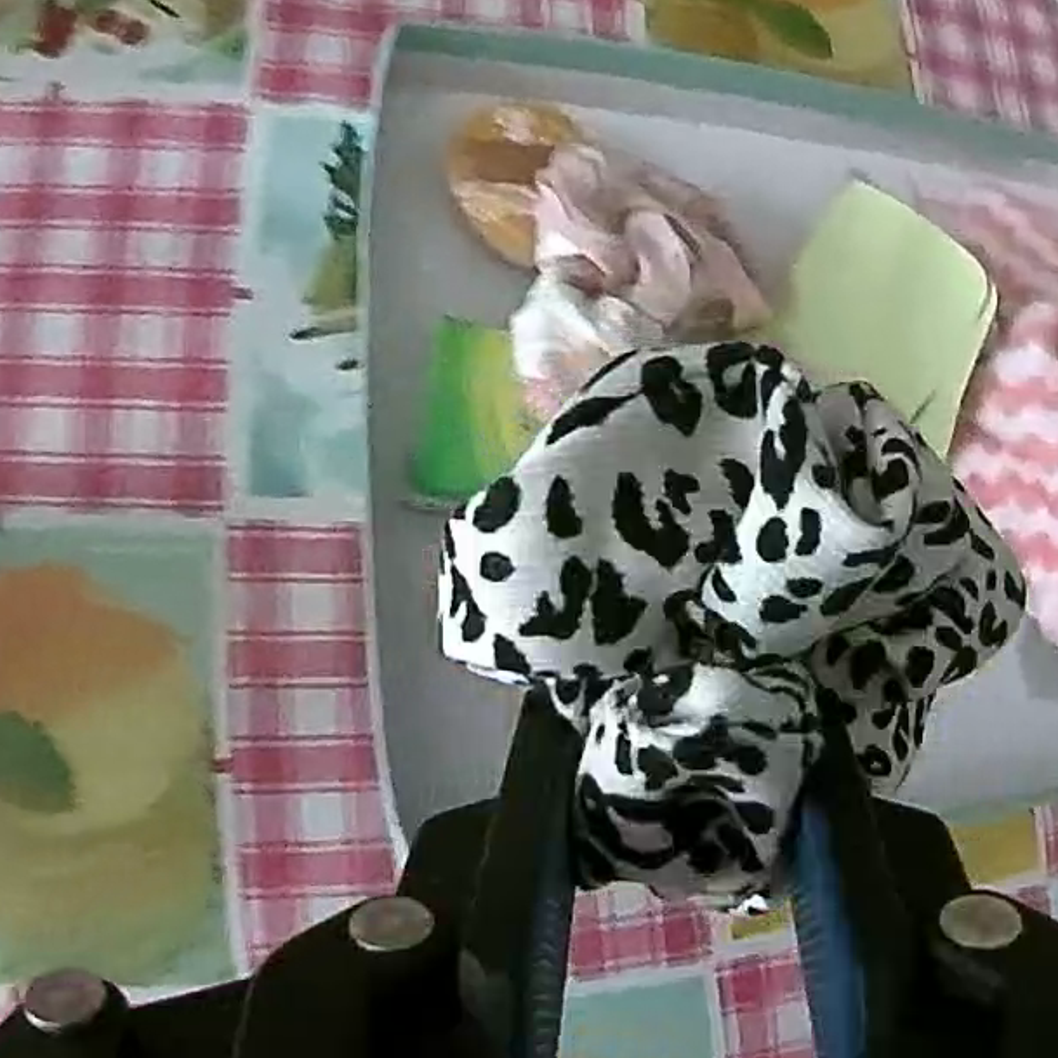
If the gripper always grabs whichever remaining object is closest to the camera, would it grab the pink scrunchie at pixel (628, 249) earlier than the black-and-white leopard-print scrunchie at pixel (727, 577)? Return JSON.
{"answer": "no"}
After a quarter turn clockwise of the image, which of the light green pack or the black-and-white leopard-print scrunchie at pixel (727, 577) lies closer to the right edge? Return JSON.
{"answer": "the light green pack"}
If a fog effect that thickens with distance were added to this image, which of the light green pack or the black-and-white leopard-print scrunchie at pixel (727, 577) would stay more clearly visible? Return JSON.
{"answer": "the black-and-white leopard-print scrunchie"}
Would someone who claims the black-and-white leopard-print scrunchie at pixel (727, 577) lies left of the image centre be mistaken? Return JSON.
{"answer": "yes"}
Which direction, right or left, should a viewer glance to move from the light green pack over to the black-and-white leopard-print scrunchie at pixel (727, 577) in this picture? Return JSON.
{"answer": "left"}
If a sheet slid horizontally across the camera's lens and covered the pink scrunchie at pixel (628, 249) before the light green pack, which side did it come in from, left or right? Return JSON.
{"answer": "left"}
